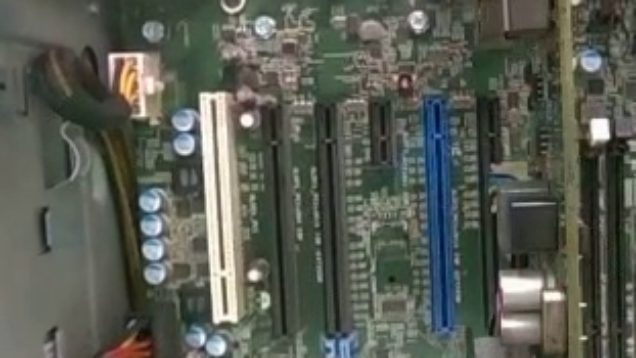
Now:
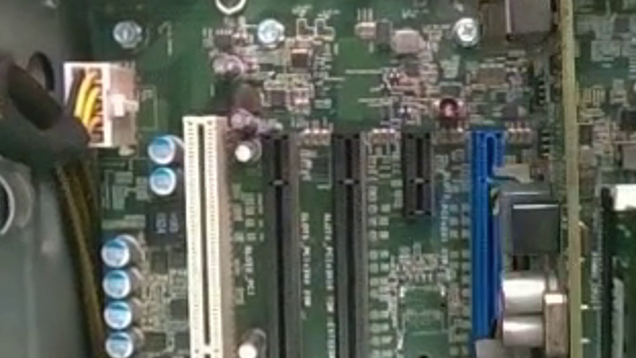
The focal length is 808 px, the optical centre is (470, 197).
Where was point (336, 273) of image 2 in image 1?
[321, 213]
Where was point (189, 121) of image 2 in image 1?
[204, 97]
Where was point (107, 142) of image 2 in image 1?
[142, 113]
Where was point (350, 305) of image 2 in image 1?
[333, 238]
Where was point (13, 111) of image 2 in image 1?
[79, 88]
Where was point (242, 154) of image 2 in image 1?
[245, 121]
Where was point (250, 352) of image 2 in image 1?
[256, 276]
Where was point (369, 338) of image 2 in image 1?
[348, 264]
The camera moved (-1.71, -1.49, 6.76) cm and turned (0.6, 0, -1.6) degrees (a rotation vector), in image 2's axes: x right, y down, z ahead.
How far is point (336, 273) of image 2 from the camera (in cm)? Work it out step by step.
Same point in image 1: (321, 213)
Lens distortion: small
Corrected for the turn = (321, 213) rotated by (-0.6, 0, 1.6) degrees = (320, 217)
Shift in y = 217 - 273 = -56 px
Pixels from centre = 217 - 197 = 20 px
Depth = (focal length * move down - pixels from centre * move ahead) / shift = (808 * (-1.49) - 20 * 6.76) / (-56) = (-1203.92 - 135.2) / (-56) = -1339.12 / (-56) = 23.9 cm
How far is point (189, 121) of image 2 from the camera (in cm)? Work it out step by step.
Same point in image 1: (204, 97)
Lens distortion: small
Corrected for the turn = (204, 97) rotated by (-0.6, 0, 1.6) degrees = (207, 98)
Shift in y = 98 - 121 = -23 px
Pixels from centre = 98 - 197 = -99 px
Depth = (focal length * move down - pixels from centre * move ahead) / shift = (808 * (-1.49) - (-99) * 6.76) / (-23) = (-1203.92 - (-669.24)) / (-23) = -534.68 / (-23) = 23.2 cm
